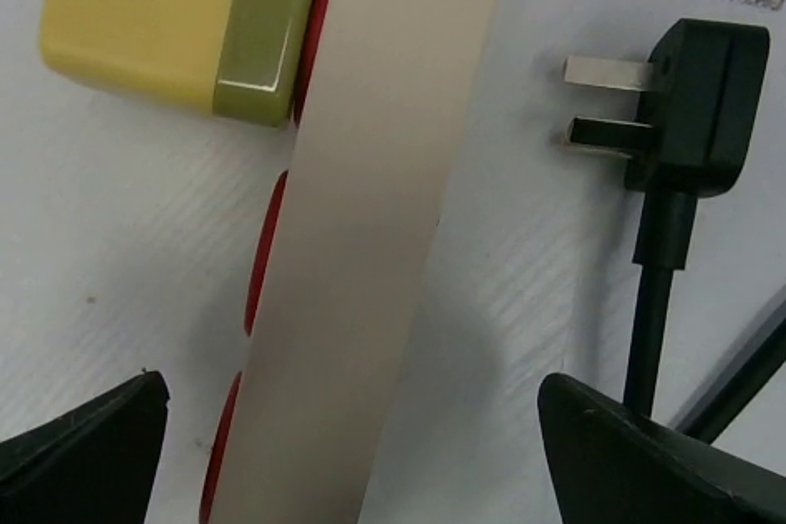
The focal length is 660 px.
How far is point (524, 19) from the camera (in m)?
0.156
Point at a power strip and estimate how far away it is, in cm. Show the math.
Location: (378, 155)
Edges: (266, 285), (411, 319)
Size in the image = √((411 - 266)² + (319 - 285)²) = 149 px
True size ≈ 2.7 cm
Distance = focal length × true size / size in the image = 660 × 2.7 / 149 = 12.0 cm
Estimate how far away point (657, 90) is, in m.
0.142
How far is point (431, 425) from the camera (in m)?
0.172
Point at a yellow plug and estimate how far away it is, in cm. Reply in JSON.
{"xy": [171, 5], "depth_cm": 11.2}
